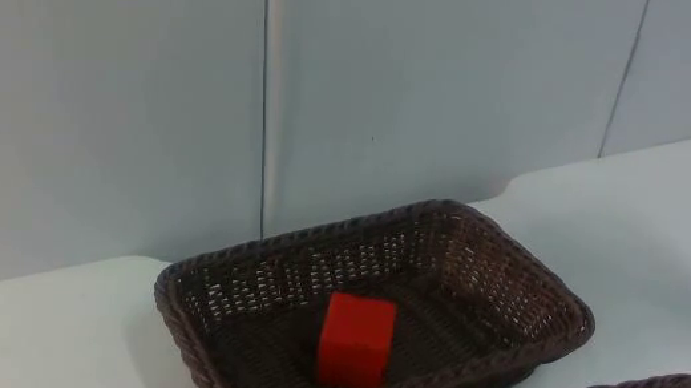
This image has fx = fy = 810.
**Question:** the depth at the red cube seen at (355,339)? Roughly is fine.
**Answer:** The camera is 57 cm from the red cube seen at (355,339).

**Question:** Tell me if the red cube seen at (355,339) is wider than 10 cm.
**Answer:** nope

